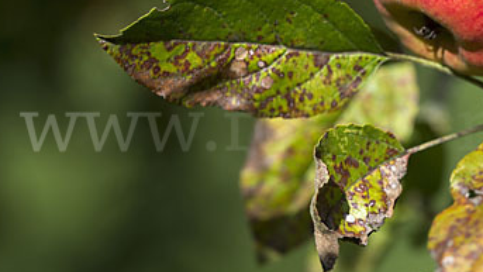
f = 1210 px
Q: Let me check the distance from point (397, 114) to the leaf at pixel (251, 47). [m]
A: 0.10 metres
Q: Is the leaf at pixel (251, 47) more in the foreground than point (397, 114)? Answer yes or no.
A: yes
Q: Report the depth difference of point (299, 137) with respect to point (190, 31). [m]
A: 0.10 metres
